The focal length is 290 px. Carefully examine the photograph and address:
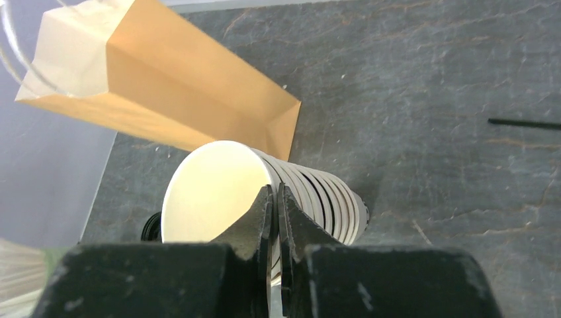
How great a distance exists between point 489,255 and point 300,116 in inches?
11.33

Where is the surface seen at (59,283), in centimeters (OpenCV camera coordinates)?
(-2.4, 1.4, 3.1)

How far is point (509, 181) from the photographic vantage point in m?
0.291

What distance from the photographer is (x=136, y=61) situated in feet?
0.799

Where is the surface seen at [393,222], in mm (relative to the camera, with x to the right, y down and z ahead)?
(137, 74, 341)

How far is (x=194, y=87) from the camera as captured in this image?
11.36 inches

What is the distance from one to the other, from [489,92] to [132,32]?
1.199 ft

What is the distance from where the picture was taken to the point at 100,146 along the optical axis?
30.33 inches

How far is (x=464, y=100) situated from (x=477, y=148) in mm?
58

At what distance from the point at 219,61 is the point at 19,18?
1.921 ft

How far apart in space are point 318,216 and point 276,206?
3.01 inches

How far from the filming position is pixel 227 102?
12.82 inches

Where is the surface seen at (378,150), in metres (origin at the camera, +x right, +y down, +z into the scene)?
(0.128, -0.013, 0.367)

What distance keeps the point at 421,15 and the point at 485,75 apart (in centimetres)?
11.8

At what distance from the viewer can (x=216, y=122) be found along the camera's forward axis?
30.8 centimetres

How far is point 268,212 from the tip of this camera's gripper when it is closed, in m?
0.044

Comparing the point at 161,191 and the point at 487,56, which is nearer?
the point at 487,56

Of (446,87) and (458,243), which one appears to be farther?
(446,87)

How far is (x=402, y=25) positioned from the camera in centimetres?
38.4

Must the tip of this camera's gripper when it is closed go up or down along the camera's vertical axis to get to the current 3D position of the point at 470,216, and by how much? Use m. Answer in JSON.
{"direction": "down", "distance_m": 0.043}

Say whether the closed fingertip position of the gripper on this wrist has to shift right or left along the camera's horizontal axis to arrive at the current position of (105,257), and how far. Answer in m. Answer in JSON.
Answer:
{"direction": "left", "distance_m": 0.018}

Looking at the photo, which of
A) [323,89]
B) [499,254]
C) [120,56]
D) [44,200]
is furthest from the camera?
[44,200]

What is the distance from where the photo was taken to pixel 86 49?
250mm

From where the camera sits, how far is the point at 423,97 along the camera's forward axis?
351 mm

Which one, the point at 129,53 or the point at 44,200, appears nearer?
the point at 129,53

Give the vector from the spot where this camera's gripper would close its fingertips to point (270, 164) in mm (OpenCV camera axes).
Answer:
(-3, -14, 13)

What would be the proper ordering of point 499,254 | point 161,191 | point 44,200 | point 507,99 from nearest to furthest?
point 499,254 → point 507,99 → point 161,191 → point 44,200
